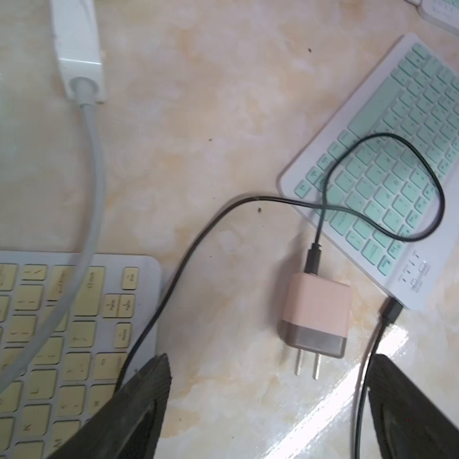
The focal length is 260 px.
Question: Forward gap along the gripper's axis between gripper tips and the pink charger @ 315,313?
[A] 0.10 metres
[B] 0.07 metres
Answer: B

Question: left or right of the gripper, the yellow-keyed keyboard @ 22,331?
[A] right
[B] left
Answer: B

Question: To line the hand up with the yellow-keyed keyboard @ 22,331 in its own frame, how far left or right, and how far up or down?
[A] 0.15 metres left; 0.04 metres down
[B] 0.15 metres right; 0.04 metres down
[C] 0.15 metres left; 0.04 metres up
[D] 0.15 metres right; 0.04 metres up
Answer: A

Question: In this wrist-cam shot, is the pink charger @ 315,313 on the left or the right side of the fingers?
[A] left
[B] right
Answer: B

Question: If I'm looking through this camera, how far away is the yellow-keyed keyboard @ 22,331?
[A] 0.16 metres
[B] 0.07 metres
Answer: A

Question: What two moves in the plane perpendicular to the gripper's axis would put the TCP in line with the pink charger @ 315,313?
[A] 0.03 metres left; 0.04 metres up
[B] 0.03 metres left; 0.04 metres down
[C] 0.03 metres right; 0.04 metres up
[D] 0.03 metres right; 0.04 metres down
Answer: D

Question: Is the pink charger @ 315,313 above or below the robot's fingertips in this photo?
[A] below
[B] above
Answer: B

